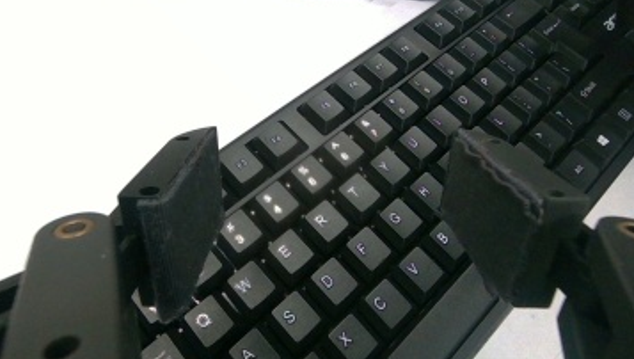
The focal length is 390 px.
Q: I need to know which of the point at column 301, row 55 and the point at column 567, row 244 is farther from the camera.
A: The point at column 301, row 55
Q: From the camera's point of view, is the point at column 306, row 41 or the point at column 505, row 258 farther away?
A: The point at column 306, row 41
Q: what is distance of the point at column 283, row 121 to the camera
In centimeters, please. Roughly is fine.
A: 17 cm
Q: The point at column 563, row 137 is how far from the camera (centimeters)? Roughly is fine.
A: 18 cm
Q: How far does the point at column 524, row 285 lie from the point of view of this shot (centimeters)? Roughly is fine.
A: 8 cm
Q: What is the true 3D distance from the point at column 524, row 285 to the point at column 283, row 121 (centimeters)? Roughly is fine.
A: 12 cm
